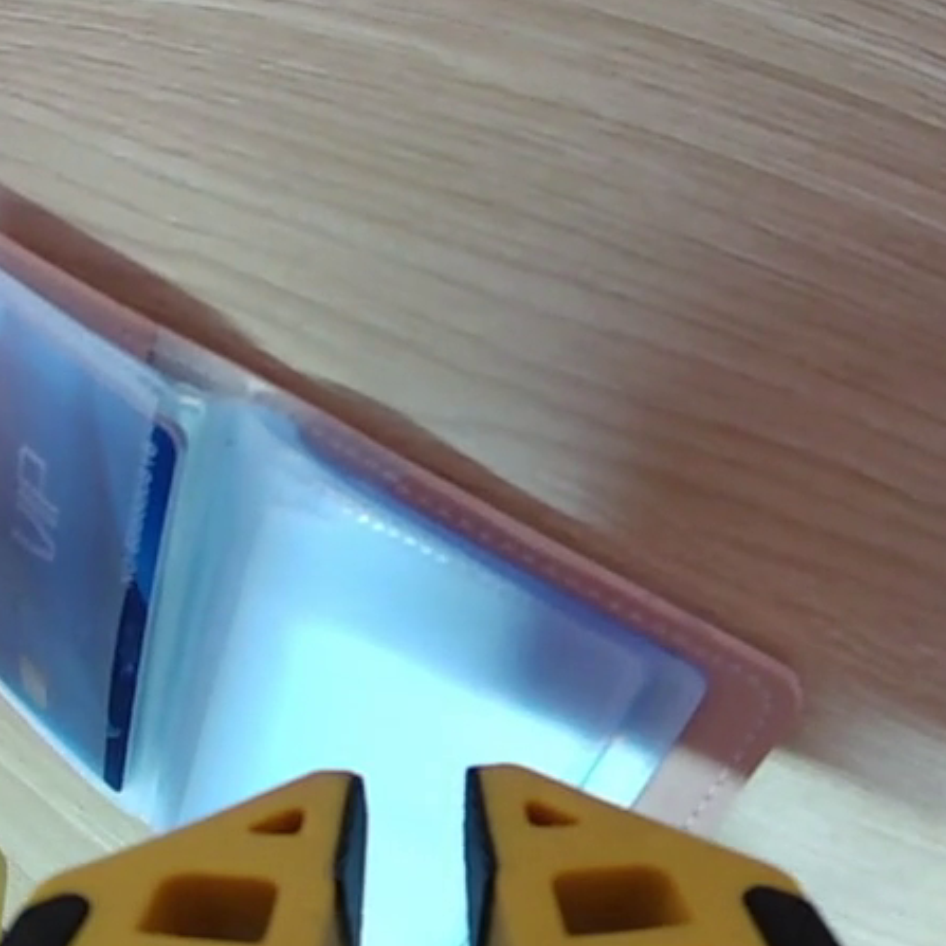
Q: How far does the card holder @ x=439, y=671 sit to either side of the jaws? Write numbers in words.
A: Right by three millimetres.
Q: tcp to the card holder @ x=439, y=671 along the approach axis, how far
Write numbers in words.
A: Twenty-seven millimetres.
